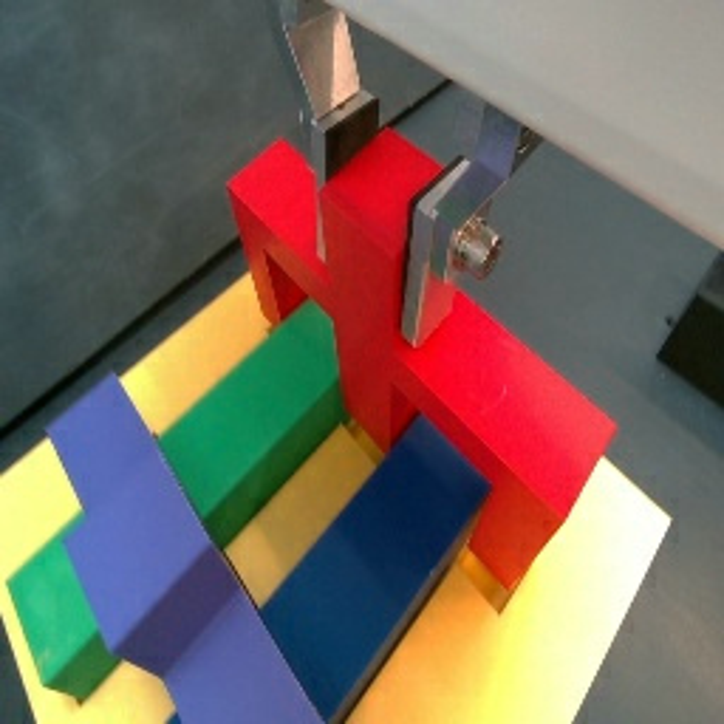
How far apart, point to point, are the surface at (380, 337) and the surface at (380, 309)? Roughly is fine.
1 centimetre.

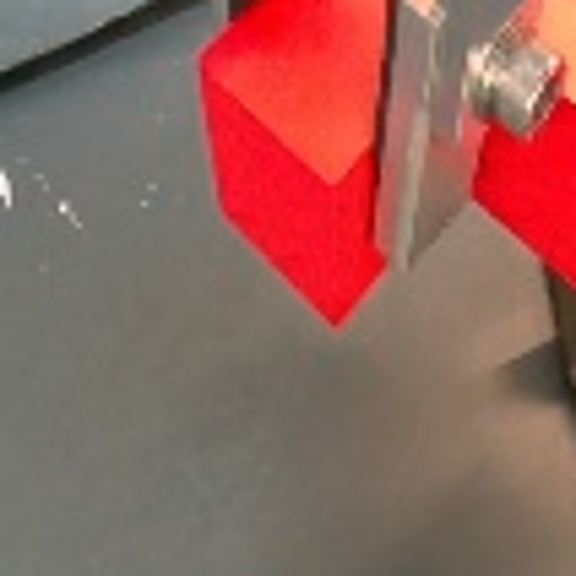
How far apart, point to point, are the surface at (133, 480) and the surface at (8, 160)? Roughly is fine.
12 centimetres.

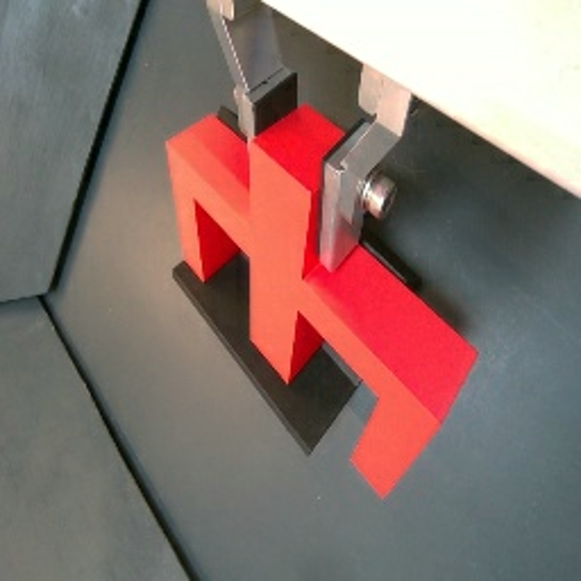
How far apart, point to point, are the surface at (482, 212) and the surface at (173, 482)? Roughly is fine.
26 centimetres.

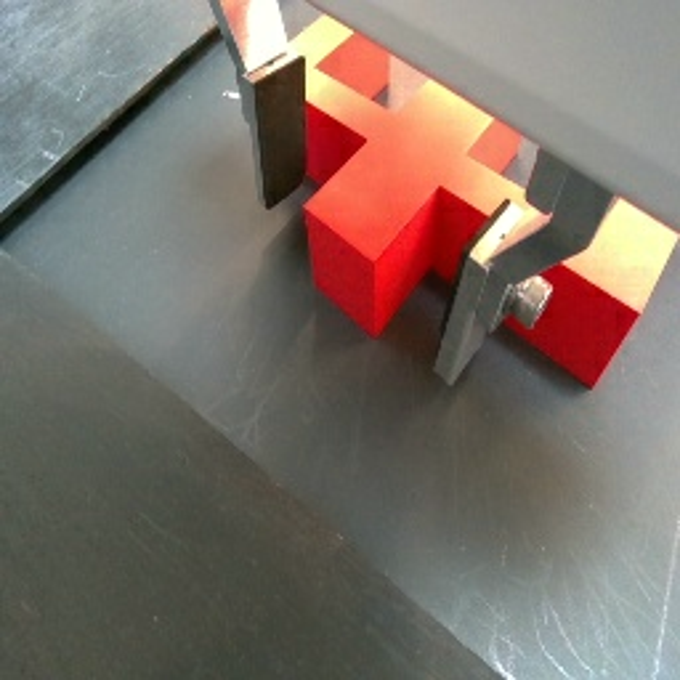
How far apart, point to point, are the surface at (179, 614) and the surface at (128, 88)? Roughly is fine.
21 centimetres.

